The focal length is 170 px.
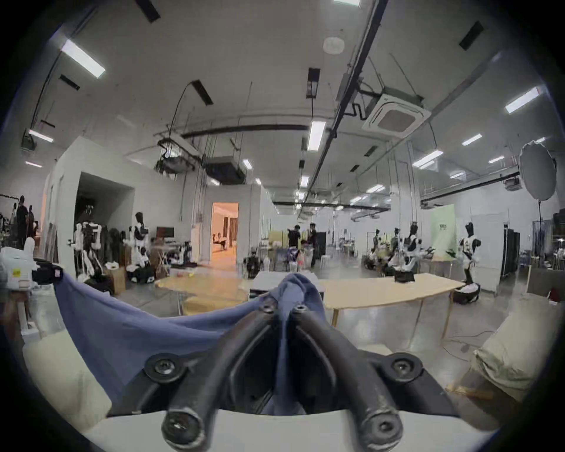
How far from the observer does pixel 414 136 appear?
4.44 m

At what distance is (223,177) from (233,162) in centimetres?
83.5

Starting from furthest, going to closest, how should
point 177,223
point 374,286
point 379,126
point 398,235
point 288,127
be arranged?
point 177,223
point 398,235
point 288,127
point 379,126
point 374,286

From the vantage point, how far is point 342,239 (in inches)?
285.45

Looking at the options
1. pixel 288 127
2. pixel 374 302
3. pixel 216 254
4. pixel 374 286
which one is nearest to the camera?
pixel 374 302

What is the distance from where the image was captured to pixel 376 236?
572.0cm

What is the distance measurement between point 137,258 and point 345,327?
4185mm

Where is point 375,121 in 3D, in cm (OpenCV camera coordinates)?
(164.9, -185.8, 231.1)

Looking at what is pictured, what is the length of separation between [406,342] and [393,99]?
10.870 feet

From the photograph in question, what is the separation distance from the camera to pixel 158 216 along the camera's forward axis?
14.989 feet

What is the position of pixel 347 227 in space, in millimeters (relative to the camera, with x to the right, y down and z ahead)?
(2992, 67, 7286)

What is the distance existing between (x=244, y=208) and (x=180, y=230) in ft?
8.47

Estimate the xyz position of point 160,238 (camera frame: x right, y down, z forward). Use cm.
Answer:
(-380.9, 38.4, 430.9)

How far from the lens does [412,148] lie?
5081mm

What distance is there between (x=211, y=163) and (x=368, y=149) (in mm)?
6522

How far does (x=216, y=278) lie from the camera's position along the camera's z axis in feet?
5.68

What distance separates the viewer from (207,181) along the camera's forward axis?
6.31 metres

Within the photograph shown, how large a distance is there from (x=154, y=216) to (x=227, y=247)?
307.8 centimetres

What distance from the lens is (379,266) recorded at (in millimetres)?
4822

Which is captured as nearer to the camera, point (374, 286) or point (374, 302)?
point (374, 302)

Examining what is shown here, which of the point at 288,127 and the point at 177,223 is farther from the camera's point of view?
the point at 177,223

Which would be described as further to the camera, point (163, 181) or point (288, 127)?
point (163, 181)

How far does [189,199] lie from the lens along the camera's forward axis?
5.54 meters
